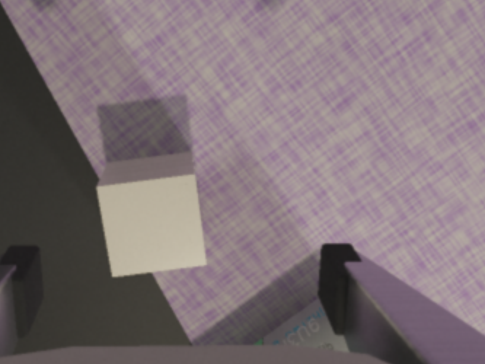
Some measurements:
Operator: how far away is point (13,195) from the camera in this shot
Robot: 22.2 centimeters
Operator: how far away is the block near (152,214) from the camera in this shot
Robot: 19.7 centimeters
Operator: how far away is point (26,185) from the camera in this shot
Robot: 22.2 centimeters
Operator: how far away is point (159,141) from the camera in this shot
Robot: 22.3 centimeters
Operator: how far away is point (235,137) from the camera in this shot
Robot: 22.5 centimeters
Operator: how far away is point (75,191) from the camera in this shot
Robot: 22.4 centimeters
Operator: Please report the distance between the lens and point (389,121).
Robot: 23.0 centimeters
